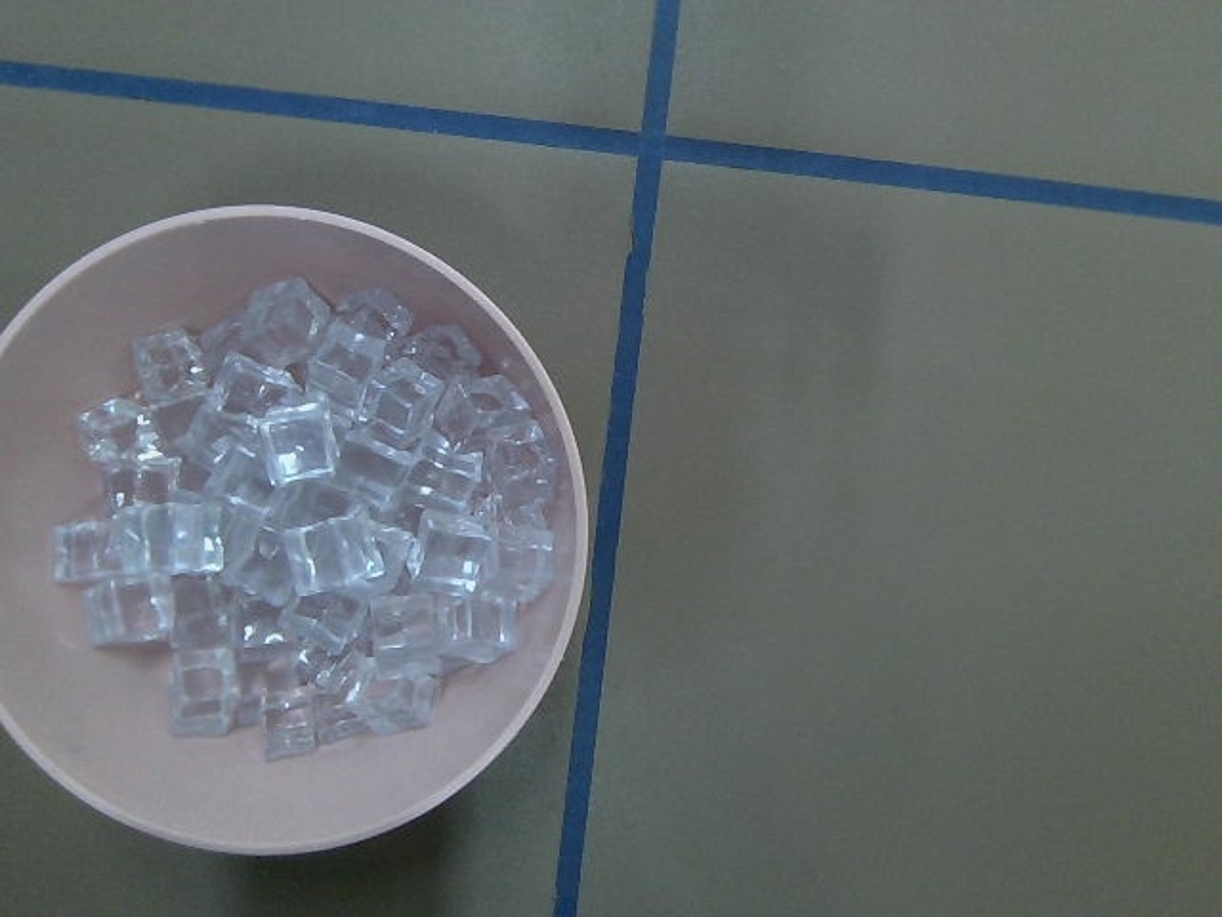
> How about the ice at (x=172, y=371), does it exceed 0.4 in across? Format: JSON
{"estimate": true}
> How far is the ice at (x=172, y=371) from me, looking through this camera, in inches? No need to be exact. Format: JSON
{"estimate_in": 13}
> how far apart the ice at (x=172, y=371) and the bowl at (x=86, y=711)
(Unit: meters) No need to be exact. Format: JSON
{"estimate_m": 0.12}
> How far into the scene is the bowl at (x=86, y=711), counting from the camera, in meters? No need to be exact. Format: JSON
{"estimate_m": 0.30}
